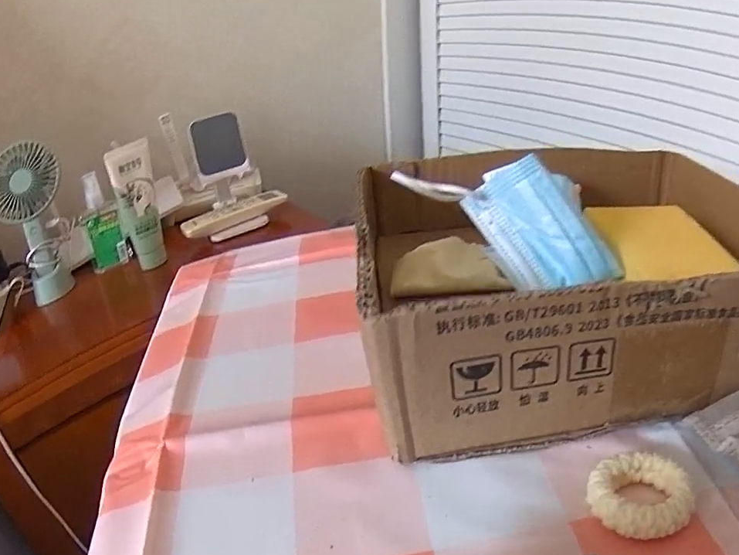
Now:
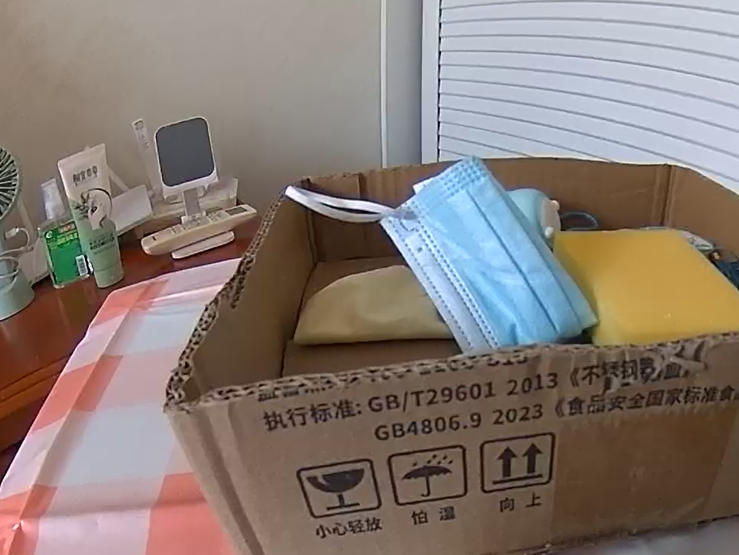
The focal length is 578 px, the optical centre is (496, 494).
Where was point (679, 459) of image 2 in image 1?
[693, 358]
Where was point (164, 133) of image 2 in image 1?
[197, 127]
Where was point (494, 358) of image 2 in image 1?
[582, 288]
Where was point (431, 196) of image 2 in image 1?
[500, 183]
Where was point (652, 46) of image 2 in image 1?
[639, 41]
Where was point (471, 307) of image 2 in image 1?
[532, 264]
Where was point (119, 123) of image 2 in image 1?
[143, 118]
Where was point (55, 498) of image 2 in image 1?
[193, 422]
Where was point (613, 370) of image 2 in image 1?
[652, 296]
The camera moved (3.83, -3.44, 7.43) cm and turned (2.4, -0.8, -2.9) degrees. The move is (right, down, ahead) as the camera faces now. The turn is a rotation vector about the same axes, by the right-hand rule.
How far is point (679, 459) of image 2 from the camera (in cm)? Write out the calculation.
Match in image 1: (693, 358)
Lens distortion: too large to triangulate
Depth by eye: about 16.4 cm
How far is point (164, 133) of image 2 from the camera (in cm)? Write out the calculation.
Match in image 1: (197, 127)
Lens distortion: too large to triangulate
Depth by eye: about 45.6 cm
